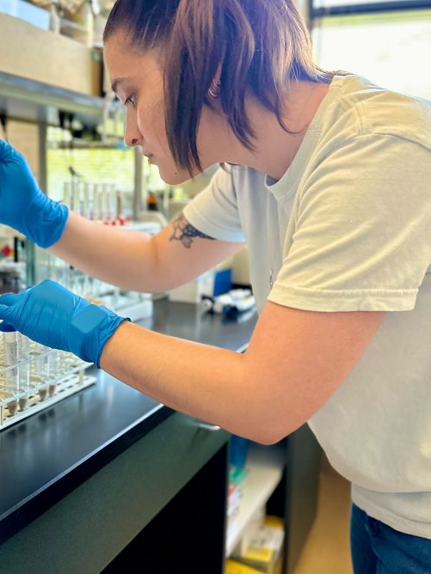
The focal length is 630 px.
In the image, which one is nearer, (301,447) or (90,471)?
(90,471)

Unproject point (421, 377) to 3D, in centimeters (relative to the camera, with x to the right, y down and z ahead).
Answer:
(25, 11, 78)

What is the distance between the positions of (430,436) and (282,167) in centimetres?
38

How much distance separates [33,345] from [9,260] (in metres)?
0.70

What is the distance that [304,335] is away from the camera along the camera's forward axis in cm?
63

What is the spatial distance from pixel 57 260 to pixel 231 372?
2.64 ft

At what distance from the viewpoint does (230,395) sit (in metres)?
0.66

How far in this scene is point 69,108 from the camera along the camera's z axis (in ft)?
5.54

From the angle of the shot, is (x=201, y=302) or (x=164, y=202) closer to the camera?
(x=201, y=302)

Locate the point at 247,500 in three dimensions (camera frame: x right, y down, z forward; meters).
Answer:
(0.08, 0.58, 1.69)

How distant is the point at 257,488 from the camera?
5.78 ft

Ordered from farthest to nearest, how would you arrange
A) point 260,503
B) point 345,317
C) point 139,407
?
point 260,503 → point 139,407 → point 345,317

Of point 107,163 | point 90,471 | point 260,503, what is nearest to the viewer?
point 90,471

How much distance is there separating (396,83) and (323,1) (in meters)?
0.53

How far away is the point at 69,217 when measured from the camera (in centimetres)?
114

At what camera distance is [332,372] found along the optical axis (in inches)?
25.8

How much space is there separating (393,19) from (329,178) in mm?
2470

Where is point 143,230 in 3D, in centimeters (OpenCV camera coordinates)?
(-18, -14, 157)

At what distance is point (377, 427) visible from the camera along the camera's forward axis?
0.81 metres

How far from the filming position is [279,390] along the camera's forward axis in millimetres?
641

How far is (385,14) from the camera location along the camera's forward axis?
9.23 feet

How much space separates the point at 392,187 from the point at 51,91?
991 mm

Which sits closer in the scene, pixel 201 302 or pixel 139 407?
pixel 139 407
